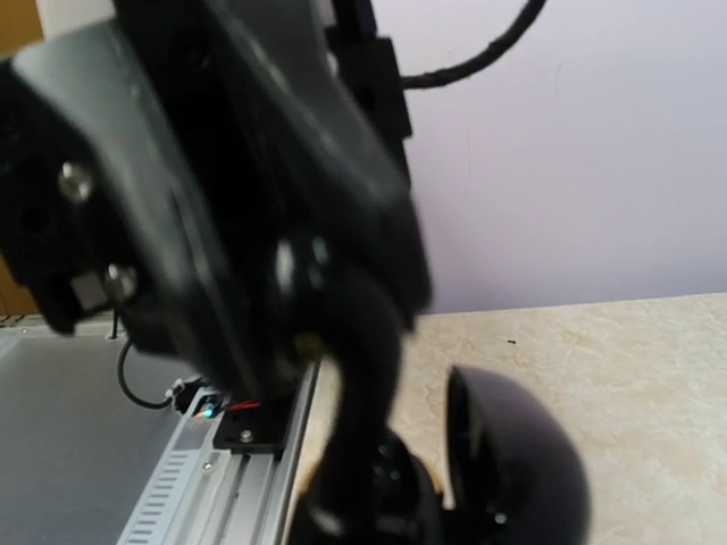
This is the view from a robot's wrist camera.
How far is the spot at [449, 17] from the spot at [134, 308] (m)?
0.655 meters
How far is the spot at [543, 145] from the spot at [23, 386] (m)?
0.726 meters
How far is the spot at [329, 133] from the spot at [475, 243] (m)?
0.724 meters
